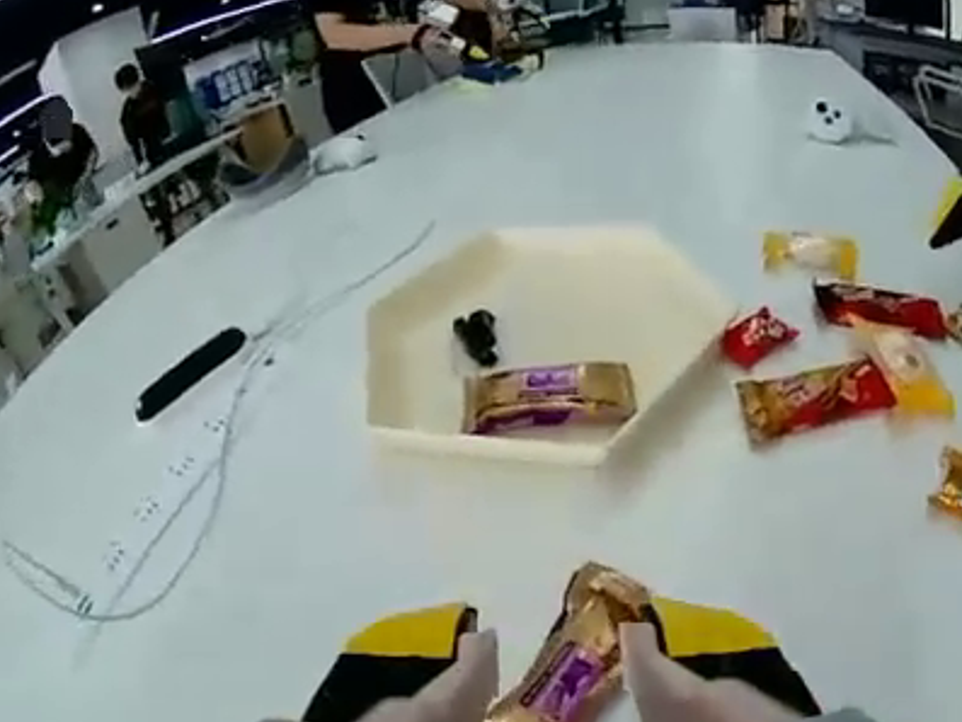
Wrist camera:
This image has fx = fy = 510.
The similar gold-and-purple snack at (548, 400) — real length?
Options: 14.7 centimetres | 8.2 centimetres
8.2 centimetres
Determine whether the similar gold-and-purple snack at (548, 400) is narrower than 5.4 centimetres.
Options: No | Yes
Yes
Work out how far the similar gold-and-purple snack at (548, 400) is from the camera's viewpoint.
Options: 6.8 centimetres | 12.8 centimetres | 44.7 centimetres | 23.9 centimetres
23.9 centimetres
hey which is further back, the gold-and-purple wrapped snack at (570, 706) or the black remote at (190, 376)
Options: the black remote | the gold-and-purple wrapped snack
the black remote
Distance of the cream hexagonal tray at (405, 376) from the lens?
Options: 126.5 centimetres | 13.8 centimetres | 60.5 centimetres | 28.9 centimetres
28.9 centimetres
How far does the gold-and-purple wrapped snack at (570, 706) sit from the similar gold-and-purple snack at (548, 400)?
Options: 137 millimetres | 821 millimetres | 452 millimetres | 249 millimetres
137 millimetres
